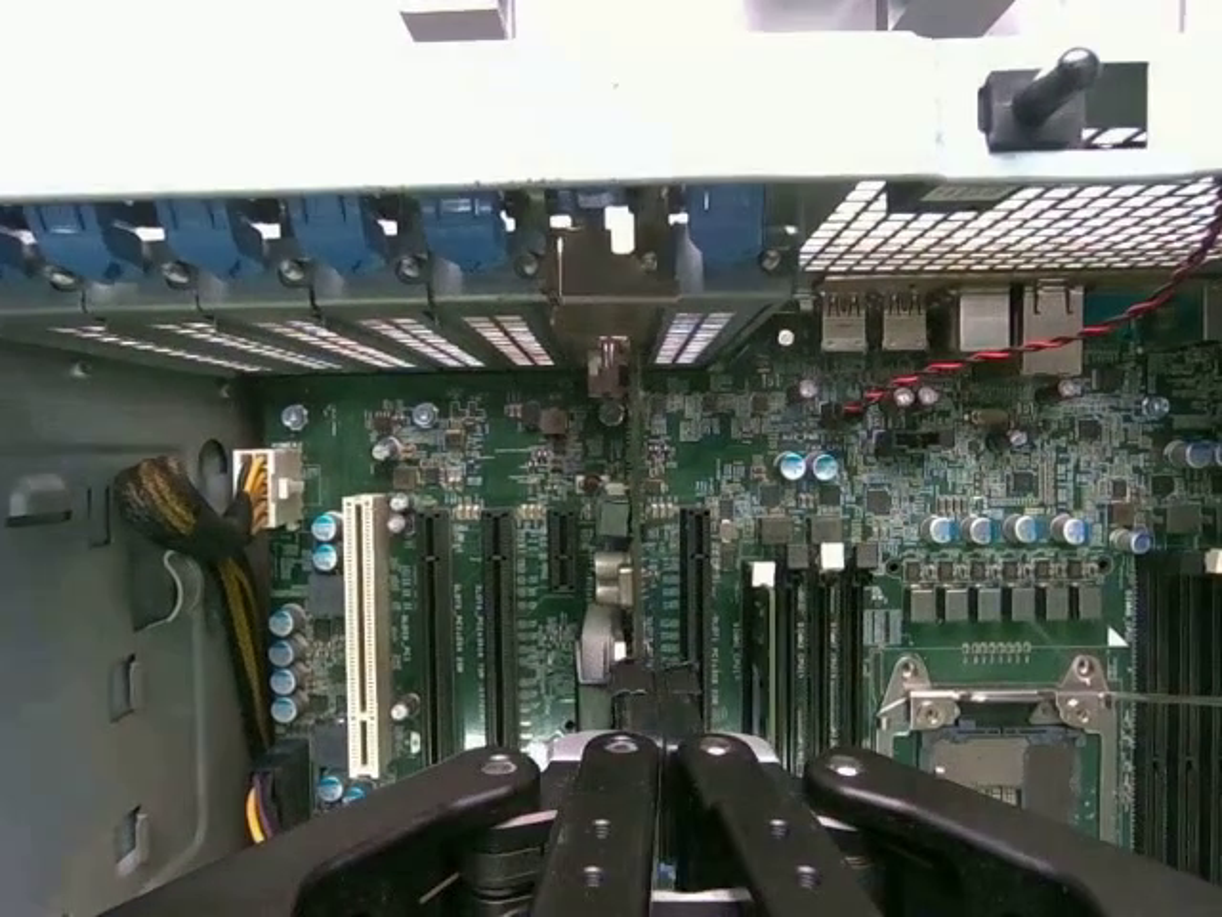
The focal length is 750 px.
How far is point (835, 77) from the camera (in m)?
0.086
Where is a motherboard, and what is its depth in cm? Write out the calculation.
Position in the image: (898, 577)
Opposite edges: (273, 579), (1144, 579)
Apparent size = 1144 - 273 = 871 px
Physical size ≈ 27.6 cm
Distance = focal length · physical size / apparent size = 750 · 27.6 / 871 = 23.8 cm
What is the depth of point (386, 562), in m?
0.234
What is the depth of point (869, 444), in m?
0.235
